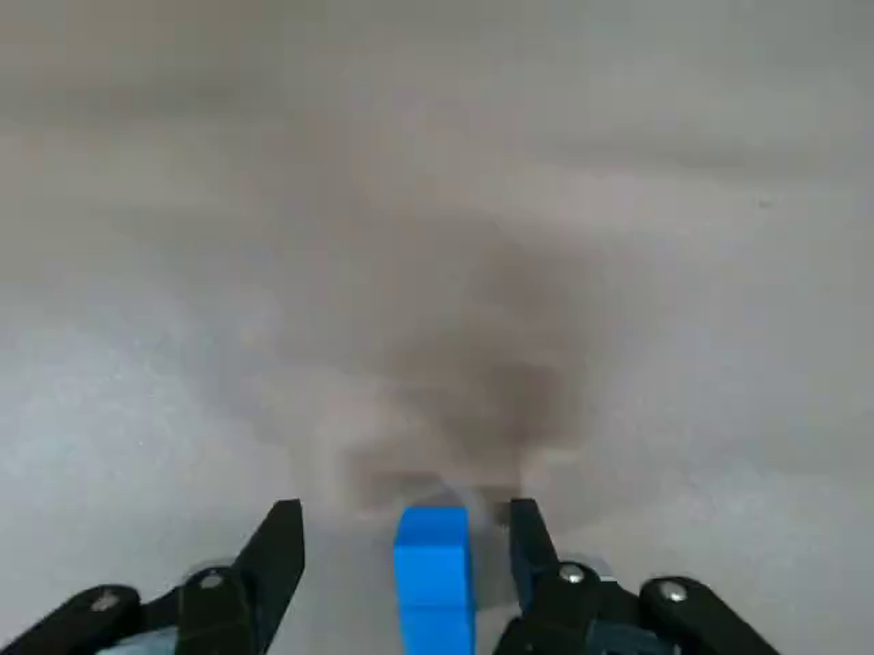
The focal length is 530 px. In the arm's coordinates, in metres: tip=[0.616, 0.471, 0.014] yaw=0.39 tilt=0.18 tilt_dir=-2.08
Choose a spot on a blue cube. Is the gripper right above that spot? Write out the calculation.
Blue cube: pixel (433, 565)
Spot straight below the gripper: (409, 514)
Offset right in the picture: about 0.011 m
Offset up in the picture: about -0.003 m
Picture right, in the arm's axes = (cos(yaw), sin(yaw)) = (cos(0.39), sin(0.39)) = (0.925, 0.380)
Picture up, in the arm's axes = (-sin(yaw), cos(yaw)) = (-0.380, 0.925)
Move = offset right * picture right + offset up * picture up = 0.011 * (0.925, 0.380) + (-0.003) * (-0.380, 0.925) = (0.011, 0.001) m
New position = tip + move = (0.616, 0.471) + (0.011, 0.001) = (0.627, 0.472) m
Length of the move = sqrt(0.011^2 + 0.001^2) = 0.011 m
Lined up (within 0.02 m)? 0.011 < 0.02, so yes
